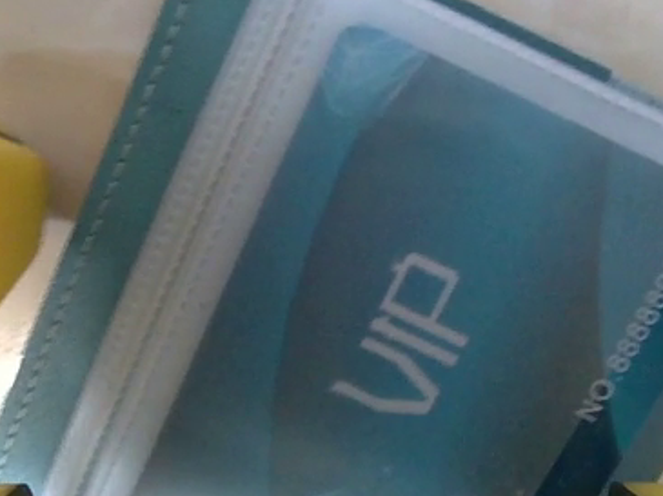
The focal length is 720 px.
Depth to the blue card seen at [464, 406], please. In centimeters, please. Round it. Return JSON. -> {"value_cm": 9}
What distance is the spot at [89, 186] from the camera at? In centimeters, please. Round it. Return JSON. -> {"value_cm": 10}
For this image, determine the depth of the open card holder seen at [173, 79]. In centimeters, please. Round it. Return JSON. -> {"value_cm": 10}
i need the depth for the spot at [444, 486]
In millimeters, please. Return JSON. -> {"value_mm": 95}
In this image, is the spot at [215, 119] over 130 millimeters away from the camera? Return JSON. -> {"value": false}
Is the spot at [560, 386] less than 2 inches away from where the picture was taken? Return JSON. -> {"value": false}
